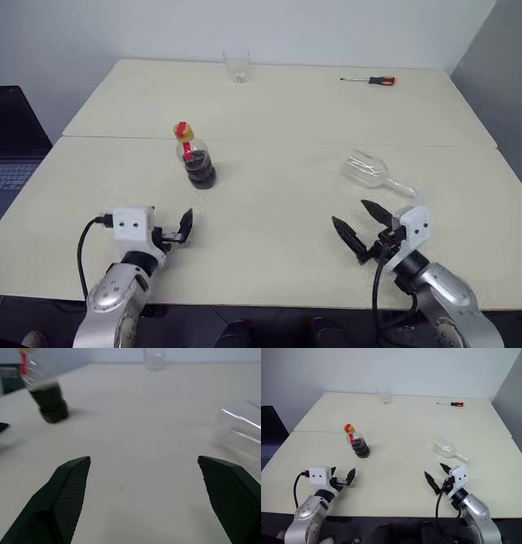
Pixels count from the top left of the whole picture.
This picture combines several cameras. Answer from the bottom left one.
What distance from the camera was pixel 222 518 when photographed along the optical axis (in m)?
0.08

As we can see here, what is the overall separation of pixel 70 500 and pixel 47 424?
310 millimetres

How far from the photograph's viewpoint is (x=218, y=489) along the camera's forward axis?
0.267 ft

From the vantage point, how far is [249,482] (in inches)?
2.55

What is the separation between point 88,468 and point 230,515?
0.08 m

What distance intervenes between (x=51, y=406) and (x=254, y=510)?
0.34 meters

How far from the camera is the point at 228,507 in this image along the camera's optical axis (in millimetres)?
73

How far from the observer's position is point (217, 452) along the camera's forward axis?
21.2cm

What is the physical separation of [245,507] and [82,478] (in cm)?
7.6

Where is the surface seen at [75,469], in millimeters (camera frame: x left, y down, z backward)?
(26, 11, -77)

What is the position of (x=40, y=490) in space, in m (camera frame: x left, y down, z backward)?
(0.035, 0.017, -0.062)

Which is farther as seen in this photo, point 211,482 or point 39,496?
point 211,482

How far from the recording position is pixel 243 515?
0.06 metres

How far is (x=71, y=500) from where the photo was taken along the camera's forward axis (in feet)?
0.23

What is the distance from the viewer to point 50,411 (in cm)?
31.8
